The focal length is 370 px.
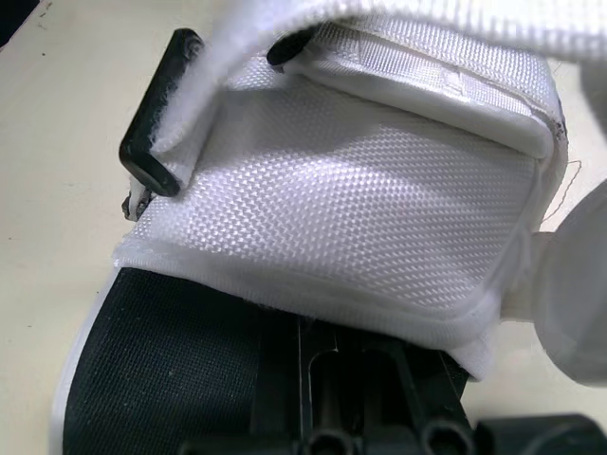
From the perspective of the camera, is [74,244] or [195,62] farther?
[74,244]

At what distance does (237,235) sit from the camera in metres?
0.062

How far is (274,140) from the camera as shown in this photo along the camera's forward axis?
2.61 inches

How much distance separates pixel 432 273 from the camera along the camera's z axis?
6.5 cm

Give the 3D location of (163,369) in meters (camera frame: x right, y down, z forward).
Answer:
(-0.032, 0.032, 0.085)

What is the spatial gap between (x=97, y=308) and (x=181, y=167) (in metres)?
0.043

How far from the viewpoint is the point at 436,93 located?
0.222 ft

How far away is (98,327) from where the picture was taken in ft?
0.265

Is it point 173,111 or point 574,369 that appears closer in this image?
point 173,111

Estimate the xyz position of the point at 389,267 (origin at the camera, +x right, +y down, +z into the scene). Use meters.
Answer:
(0.014, 0.007, 0.062)

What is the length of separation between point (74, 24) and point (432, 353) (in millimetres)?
193

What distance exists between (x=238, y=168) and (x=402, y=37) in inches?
1.60

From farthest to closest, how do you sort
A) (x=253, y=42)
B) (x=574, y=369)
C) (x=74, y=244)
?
1. (x=74, y=244)
2. (x=574, y=369)
3. (x=253, y=42)

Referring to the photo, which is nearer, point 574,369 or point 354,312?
point 354,312

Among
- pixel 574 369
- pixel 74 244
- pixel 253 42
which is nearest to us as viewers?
pixel 253 42

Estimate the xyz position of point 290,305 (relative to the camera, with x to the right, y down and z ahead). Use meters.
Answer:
(-0.002, 0.014, 0.066)

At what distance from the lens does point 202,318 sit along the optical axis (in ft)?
0.285

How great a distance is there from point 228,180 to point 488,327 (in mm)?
59

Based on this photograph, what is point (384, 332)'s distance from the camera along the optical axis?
0.065m

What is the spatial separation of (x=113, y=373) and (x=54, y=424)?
0.049 feet

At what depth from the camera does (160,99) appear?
0.205 ft

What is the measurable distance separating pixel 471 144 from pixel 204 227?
0.174 ft

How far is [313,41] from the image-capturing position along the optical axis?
0.225ft
